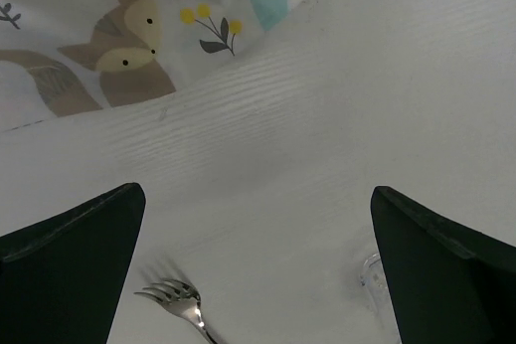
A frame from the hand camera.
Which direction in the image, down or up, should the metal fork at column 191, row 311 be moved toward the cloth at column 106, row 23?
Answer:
up
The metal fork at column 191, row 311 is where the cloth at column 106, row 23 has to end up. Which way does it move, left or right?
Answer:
right
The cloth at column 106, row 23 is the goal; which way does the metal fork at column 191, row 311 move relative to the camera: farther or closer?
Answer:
closer
